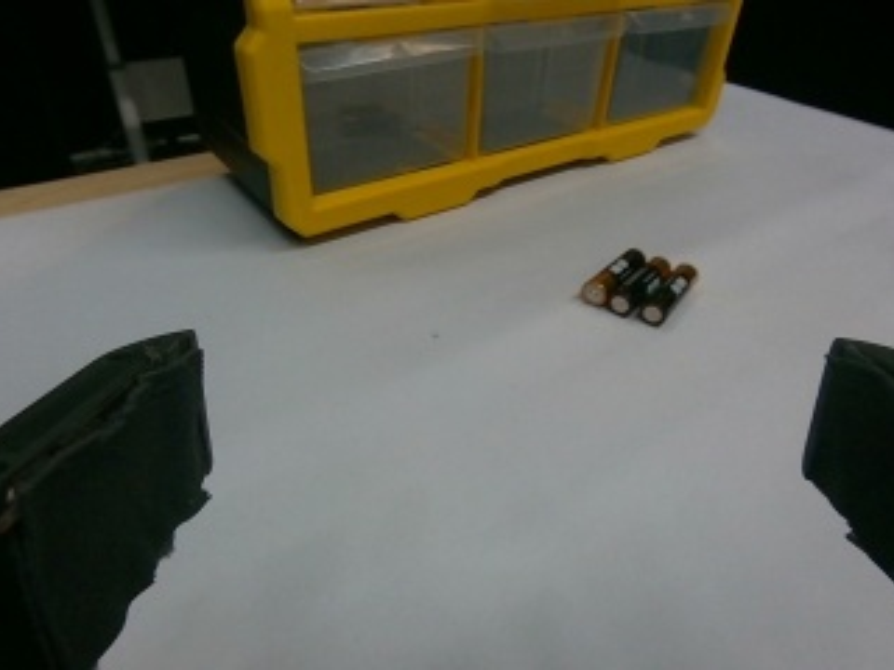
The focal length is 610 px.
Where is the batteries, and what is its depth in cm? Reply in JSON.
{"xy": [638, 286], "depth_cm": 31.3}
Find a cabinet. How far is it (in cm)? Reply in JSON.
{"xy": [473, 107], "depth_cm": 37.9}
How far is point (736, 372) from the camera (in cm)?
28.3
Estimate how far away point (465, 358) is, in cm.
28.1
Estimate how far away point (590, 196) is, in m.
0.423
